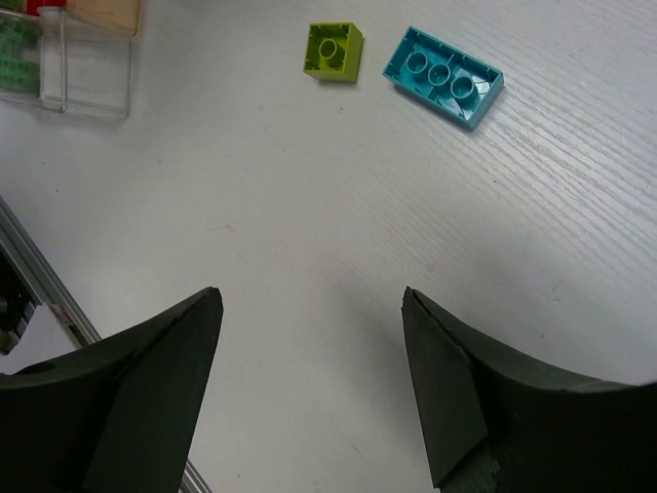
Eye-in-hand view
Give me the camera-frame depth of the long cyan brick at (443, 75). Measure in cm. 24.4
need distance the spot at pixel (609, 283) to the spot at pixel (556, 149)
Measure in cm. 8.1
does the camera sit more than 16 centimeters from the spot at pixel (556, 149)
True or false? true
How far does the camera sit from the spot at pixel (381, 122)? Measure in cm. 27.5
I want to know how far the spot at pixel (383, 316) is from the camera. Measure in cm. 28.5
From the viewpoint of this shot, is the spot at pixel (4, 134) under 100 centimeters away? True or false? true
